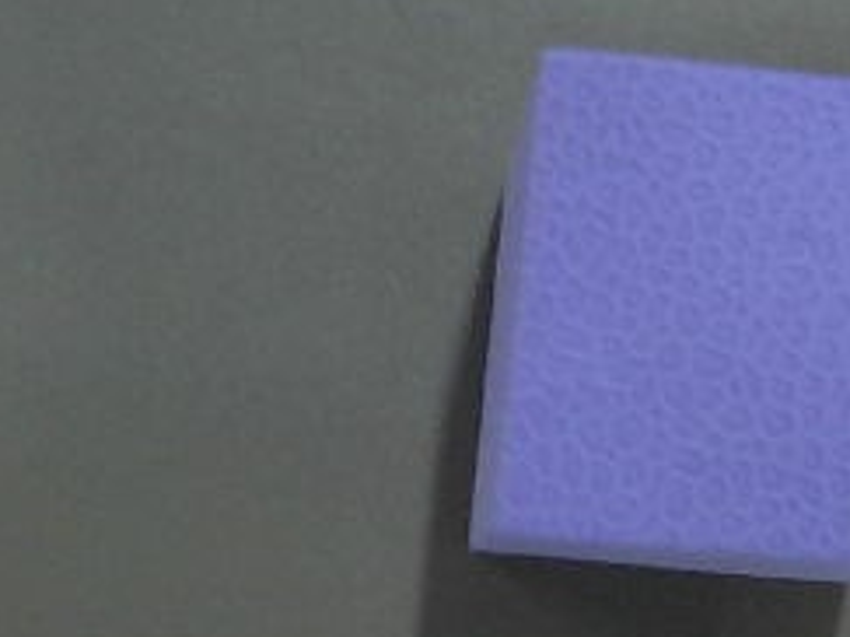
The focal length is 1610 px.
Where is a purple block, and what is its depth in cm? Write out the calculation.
Location: (743, 379)
Opposite edges: (729, 572), (774, 70)
Size in pixels = √((774 - 729)² + (572 - 70)²) = 504 px
True size ≈ 6.3 cm
Depth = focal length × true size / size in pixels = 1610 × 6.3 / 504 = 20.1 cm
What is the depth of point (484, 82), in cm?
26.3
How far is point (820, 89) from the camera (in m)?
0.203
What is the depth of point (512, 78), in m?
0.263
